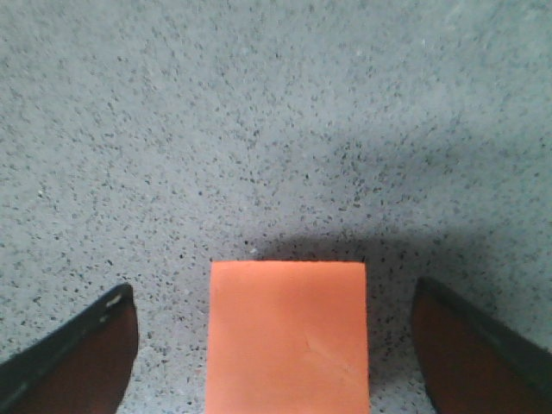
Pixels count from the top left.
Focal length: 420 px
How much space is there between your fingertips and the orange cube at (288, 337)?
4.4 cm
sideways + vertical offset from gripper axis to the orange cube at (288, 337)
0.2 cm right; 3.2 cm down
